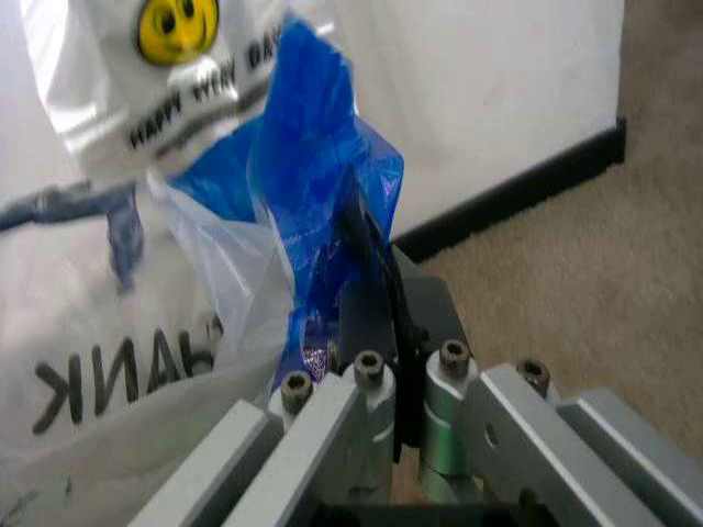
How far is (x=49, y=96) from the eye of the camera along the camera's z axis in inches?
13.86

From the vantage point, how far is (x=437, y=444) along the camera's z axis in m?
0.090

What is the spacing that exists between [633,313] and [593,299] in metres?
0.038

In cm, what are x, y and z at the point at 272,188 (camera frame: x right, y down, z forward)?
(-2.8, -2.2, 13.3)

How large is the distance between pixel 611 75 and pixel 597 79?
0.066 ft

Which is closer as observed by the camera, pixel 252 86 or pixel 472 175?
pixel 252 86

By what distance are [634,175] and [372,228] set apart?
0.549 meters

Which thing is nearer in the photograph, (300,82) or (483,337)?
(300,82)

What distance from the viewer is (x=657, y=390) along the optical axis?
0.336 m

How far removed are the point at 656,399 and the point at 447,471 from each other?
0.365 m

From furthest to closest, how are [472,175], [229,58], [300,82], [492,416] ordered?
1. [472,175]
2. [229,58]
3. [300,82]
4. [492,416]

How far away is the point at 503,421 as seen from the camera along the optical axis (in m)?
0.071

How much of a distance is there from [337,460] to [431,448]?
0.033 m

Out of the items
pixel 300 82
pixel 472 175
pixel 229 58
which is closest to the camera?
pixel 300 82

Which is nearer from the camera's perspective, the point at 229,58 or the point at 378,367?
the point at 378,367

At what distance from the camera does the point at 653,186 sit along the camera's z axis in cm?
47.4

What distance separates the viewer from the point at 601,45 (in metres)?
0.445

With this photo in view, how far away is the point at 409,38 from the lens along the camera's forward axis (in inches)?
16.45

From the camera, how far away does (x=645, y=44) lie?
0.683 metres

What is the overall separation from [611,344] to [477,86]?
272mm

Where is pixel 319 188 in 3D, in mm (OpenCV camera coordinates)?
(-10, -22, 132)

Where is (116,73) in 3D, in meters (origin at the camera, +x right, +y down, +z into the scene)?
(-0.236, -0.149, 0.362)

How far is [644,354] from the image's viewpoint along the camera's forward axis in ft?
1.179
